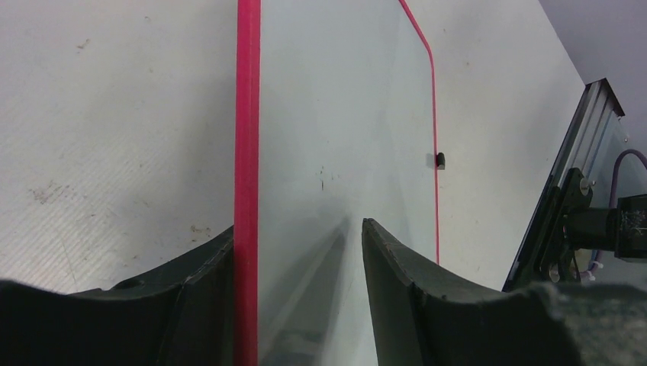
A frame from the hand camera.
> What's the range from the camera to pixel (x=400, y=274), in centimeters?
roughly 8.4 cm
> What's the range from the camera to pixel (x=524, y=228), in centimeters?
roughly 46.4 cm
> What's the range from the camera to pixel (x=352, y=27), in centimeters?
roughly 18.7 cm
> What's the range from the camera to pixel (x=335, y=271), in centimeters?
roughly 15.4 cm
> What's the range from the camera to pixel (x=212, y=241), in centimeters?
roughly 11.0 cm
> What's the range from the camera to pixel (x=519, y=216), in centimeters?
roughly 45.9 cm
